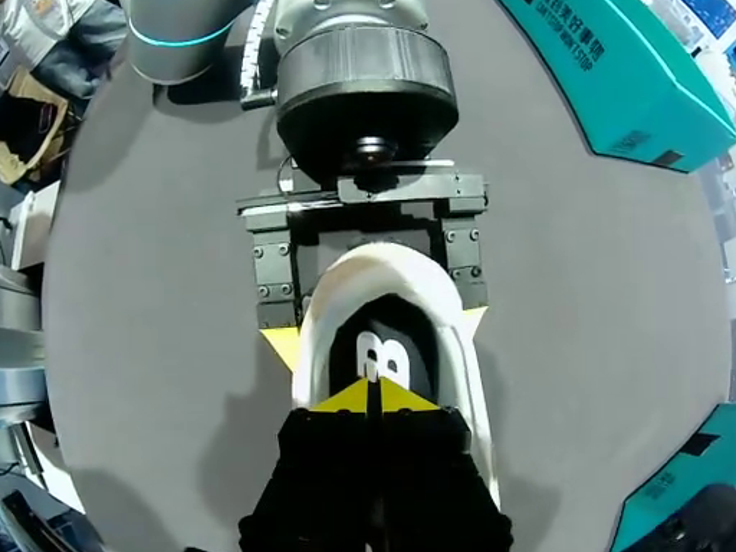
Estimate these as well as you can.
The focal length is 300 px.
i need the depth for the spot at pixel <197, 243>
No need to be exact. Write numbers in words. Eight inches
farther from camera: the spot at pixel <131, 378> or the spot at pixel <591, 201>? The spot at pixel <591, 201>
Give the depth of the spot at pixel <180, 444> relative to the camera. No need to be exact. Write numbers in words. Seven inches
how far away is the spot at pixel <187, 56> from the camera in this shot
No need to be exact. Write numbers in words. Seven inches
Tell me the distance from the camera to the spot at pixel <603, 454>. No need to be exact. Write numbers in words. Seven inches
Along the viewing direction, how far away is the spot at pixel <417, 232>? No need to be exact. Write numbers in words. Nine inches
